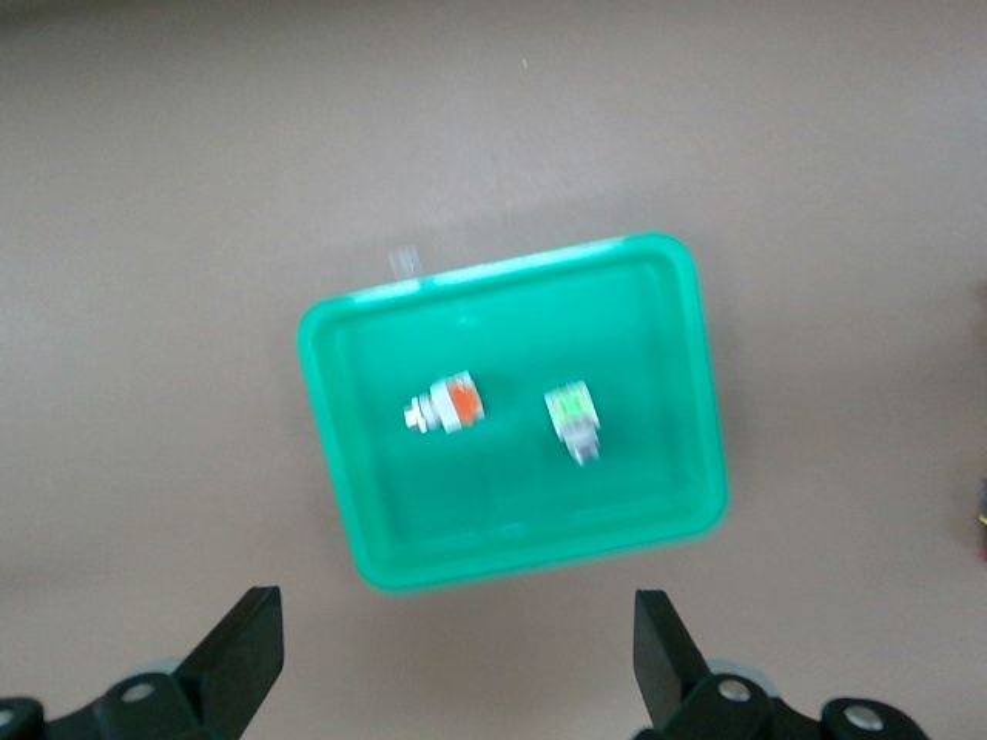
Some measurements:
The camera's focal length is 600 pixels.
To bring the jaws onto the green tray seen at <648, 310> vertically in the wrist view, the gripper should travel 8.8 centimeters up.
To line the gripper up with the green tray seen at <648, 310>, it needs to move 13.8 centimeters right.
The forward offset of the green tray seen at <648, 310> from the gripper's fingertips along the approach axis is 35.6 centimeters.
